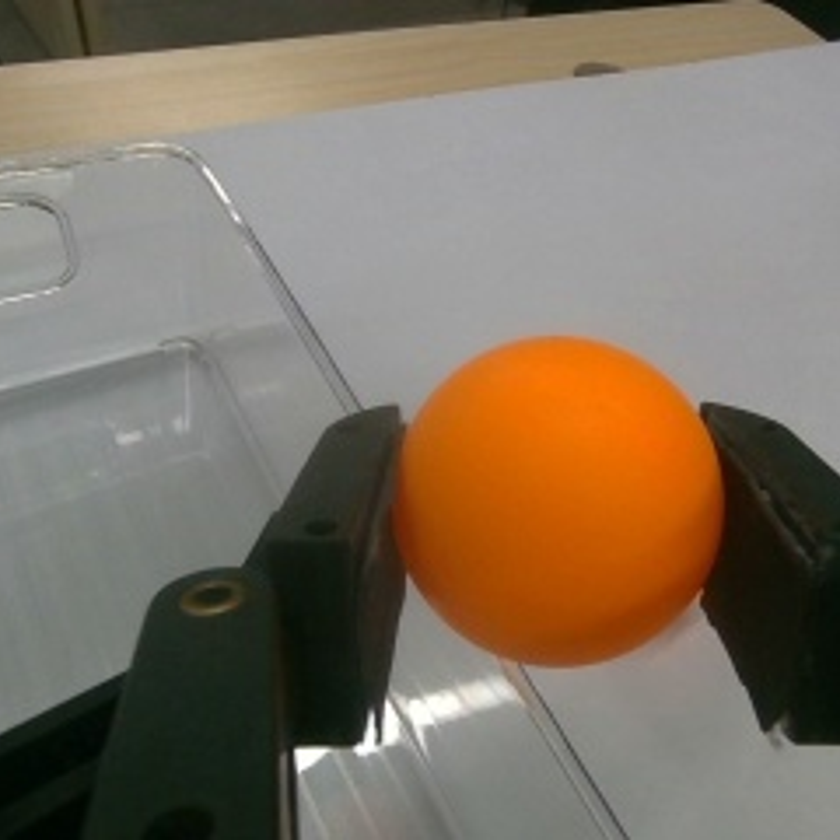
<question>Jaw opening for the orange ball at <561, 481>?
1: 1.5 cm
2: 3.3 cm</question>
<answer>2</answer>
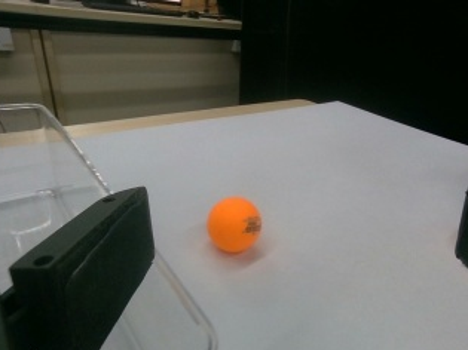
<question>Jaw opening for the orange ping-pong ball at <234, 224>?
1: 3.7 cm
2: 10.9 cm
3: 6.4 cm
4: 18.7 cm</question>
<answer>1</answer>
